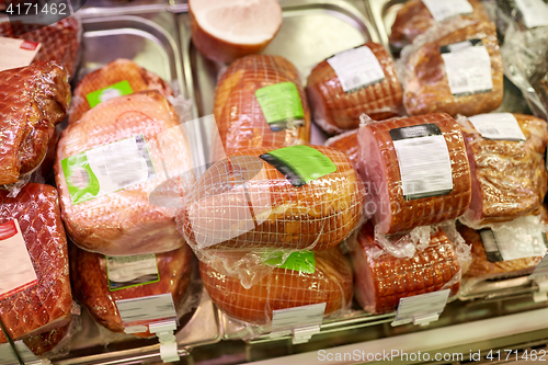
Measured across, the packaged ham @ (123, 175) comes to 14.8 cm.
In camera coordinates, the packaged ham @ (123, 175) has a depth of 60.8 cm.
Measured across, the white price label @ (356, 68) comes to 5.9 cm.
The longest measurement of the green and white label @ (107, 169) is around 9.3 cm.
